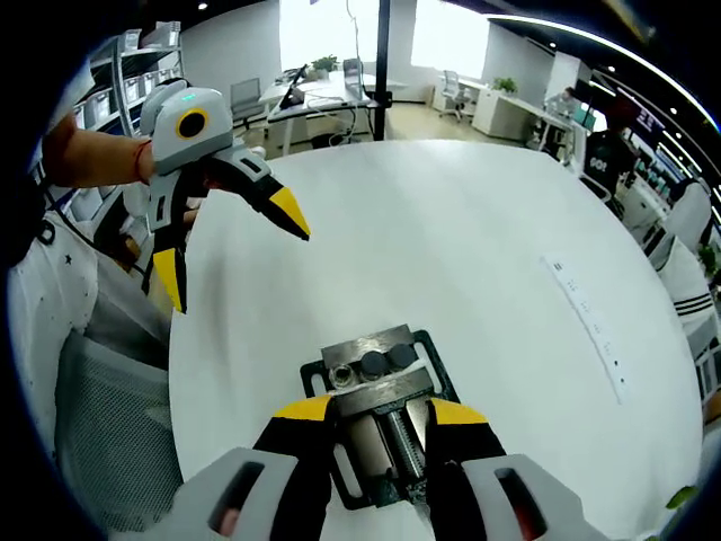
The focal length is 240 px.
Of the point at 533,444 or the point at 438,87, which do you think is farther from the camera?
the point at 438,87

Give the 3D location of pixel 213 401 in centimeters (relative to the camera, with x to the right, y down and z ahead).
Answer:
(-17.0, 12.6, 19.2)

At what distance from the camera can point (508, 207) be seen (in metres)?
0.400

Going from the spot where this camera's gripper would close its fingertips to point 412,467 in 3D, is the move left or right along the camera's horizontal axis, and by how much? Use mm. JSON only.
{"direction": "right", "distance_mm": 28}

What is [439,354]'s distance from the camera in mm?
235

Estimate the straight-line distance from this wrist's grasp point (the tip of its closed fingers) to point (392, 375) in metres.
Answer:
0.058

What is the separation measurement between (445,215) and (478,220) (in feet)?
0.196

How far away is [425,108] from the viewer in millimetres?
3244

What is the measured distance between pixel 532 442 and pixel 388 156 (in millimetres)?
583

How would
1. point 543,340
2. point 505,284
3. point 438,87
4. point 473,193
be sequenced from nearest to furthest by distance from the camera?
point 543,340
point 505,284
point 473,193
point 438,87

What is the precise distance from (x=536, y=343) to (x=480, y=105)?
12.199 feet

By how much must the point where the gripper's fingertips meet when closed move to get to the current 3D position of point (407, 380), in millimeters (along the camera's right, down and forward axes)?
(24, 16, 55)

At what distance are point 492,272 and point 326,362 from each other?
0.249 meters

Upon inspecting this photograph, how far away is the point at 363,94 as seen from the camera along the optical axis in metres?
0.484

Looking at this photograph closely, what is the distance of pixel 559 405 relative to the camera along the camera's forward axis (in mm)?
190

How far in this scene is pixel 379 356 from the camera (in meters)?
0.175

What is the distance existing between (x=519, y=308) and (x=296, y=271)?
294mm

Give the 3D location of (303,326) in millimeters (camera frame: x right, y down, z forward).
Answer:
(-75, 46, 251)

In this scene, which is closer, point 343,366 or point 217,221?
point 343,366

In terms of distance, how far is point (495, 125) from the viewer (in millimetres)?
2492

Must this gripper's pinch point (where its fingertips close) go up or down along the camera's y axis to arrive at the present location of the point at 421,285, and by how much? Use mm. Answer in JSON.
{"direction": "up", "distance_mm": 60}

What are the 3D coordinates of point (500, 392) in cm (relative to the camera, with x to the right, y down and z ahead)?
(13.6, 11.5, 20.8)

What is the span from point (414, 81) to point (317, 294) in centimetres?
452.6

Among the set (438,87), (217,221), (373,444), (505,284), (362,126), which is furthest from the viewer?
(438,87)

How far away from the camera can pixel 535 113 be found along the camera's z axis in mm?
1856

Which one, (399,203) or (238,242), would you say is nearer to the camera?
(238,242)

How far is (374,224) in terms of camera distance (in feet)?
1.140
